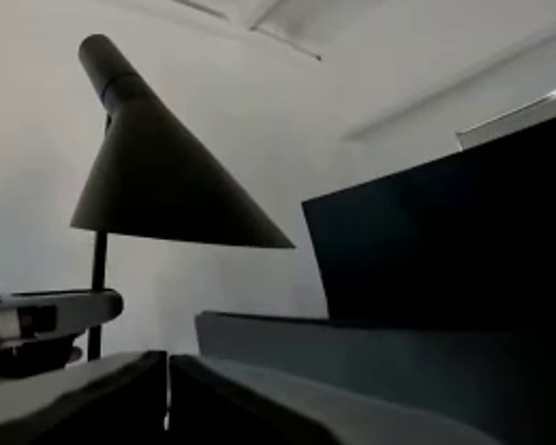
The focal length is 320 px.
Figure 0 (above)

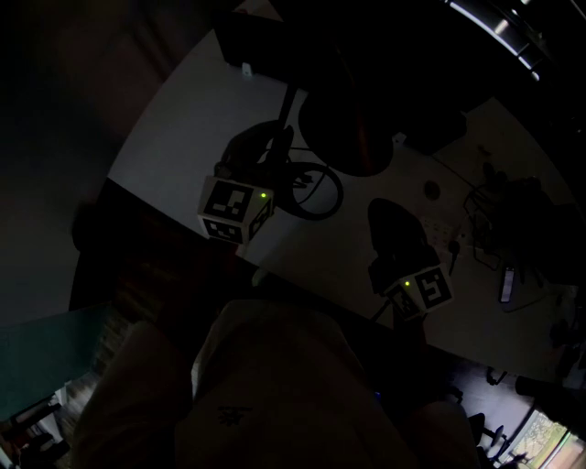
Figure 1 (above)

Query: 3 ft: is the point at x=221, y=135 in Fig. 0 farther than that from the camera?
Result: yes
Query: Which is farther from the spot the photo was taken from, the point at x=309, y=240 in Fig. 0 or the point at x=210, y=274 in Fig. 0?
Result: point at x=309, y=240 in Fig. 0
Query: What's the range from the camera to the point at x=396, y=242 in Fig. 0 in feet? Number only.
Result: 1.9
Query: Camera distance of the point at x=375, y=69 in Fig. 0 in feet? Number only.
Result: 10.9
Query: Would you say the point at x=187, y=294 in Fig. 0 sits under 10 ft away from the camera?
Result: yes
